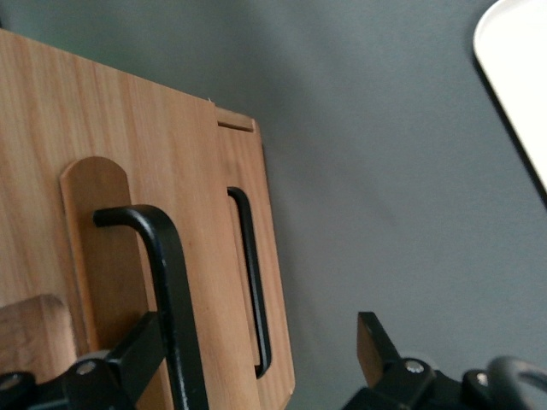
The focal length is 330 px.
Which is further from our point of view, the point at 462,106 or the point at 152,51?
the point at 152,51

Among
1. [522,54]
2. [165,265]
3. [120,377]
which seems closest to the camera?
[120,377]

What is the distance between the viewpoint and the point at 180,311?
0.448 feet

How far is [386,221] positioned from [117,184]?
278mm

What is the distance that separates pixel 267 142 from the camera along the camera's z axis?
0.396 meters

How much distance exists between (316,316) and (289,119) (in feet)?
0.785

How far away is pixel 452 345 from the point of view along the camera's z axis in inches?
13.64

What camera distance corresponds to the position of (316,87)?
0.365m

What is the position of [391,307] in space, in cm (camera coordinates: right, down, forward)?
(12.7, 11.4, 36.6)

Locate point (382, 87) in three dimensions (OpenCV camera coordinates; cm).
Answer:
(10.9, -12.2, 33.9)

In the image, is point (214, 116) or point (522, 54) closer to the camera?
point (214, 116)

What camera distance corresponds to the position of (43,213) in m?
0.135

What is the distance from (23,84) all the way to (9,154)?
31 millimetres

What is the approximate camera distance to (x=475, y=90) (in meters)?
0.309

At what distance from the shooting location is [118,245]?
154 millimetres

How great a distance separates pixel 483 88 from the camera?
30.6 centimetres

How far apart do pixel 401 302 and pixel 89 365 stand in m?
0.332
